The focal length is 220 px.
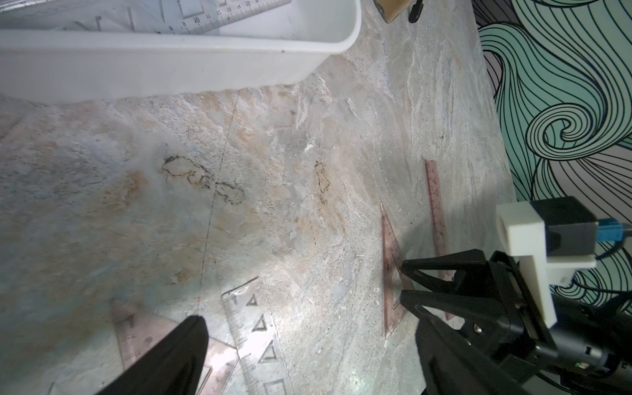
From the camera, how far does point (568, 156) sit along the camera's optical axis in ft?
1.560

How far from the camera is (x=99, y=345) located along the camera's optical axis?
121 mm

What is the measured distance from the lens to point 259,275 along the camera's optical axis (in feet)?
0.566

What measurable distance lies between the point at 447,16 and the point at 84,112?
1.817 feet

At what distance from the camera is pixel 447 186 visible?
344 millimetres

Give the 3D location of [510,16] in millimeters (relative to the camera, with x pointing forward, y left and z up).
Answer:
(490, -439, 382)

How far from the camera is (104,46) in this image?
0.085 meters

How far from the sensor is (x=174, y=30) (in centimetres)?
15.8

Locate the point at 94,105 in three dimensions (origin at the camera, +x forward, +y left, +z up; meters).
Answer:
(0.132, 0.129, 0.054)

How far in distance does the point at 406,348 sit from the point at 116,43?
1.074ft

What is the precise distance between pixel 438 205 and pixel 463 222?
0.248 ft

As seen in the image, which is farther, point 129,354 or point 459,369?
point 129,354

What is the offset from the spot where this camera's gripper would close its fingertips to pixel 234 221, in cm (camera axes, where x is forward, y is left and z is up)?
(7.2, 5.8, 3.6)

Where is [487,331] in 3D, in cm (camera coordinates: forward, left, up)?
(18.7, -14.9, -10.3)

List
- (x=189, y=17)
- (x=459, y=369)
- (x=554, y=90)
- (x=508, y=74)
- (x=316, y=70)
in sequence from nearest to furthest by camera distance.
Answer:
(x=459, y=369)
(x=189, y=17)
(x=316, y=70)
(x=554, y=90)
(x=508, y=74)

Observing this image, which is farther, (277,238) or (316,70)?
(316,70)

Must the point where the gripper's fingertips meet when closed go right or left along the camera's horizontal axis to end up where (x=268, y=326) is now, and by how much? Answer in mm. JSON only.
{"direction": "left", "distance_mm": 34}

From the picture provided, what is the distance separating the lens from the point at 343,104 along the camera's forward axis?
242mm

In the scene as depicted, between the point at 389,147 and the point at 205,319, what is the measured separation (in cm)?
25.2

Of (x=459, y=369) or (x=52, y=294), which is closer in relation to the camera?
(x=459, y=369)

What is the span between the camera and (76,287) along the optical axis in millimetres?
119

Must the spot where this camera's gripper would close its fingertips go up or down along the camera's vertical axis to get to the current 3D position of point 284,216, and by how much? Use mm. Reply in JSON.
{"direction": "up", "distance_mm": 38}

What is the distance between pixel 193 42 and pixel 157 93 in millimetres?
65

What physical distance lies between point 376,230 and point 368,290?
6.0cm

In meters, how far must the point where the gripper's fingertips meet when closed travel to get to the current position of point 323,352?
0.124

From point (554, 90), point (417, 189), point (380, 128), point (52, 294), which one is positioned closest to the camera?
point (52, 294)

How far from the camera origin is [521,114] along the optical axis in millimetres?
515
